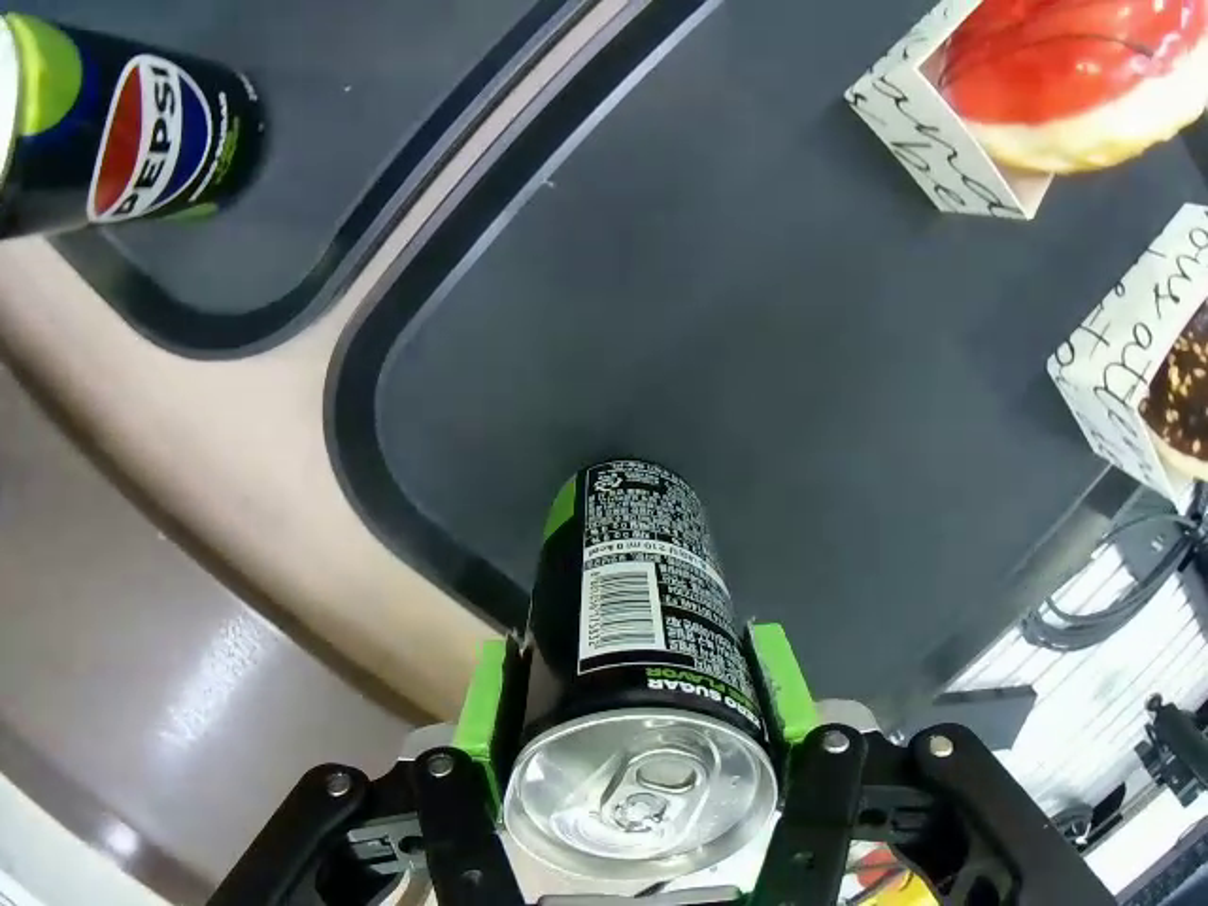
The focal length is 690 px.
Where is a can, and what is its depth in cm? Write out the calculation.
Location: (635, 586)
Edges: (530, 658), (753, 688)
Size in the image = sqrt((753 - 530)**2 + (688 - 658)**2) = 225 px
True size ~ 4.2 cm
Depth = focal length * true size / size in the image = 690 * 4.2 / 225 = 12.9 cm
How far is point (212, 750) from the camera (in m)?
0.278
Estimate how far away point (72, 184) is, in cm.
10.7
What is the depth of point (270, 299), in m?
0.205
